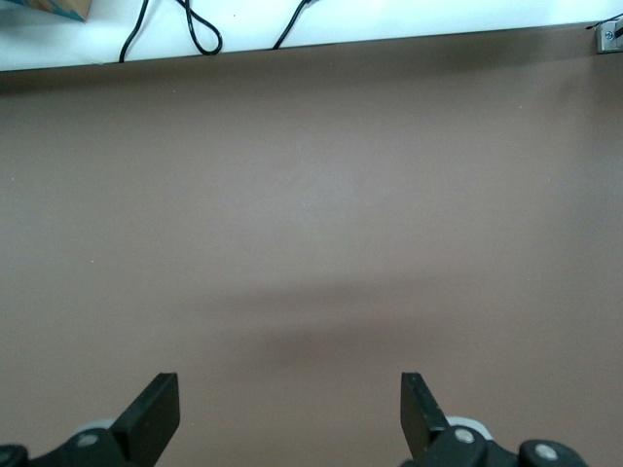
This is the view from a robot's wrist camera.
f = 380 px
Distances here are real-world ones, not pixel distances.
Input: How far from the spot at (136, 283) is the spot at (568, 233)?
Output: 644 millimetres
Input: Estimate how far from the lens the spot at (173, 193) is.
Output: 560 millimetres
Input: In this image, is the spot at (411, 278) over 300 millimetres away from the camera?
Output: yes
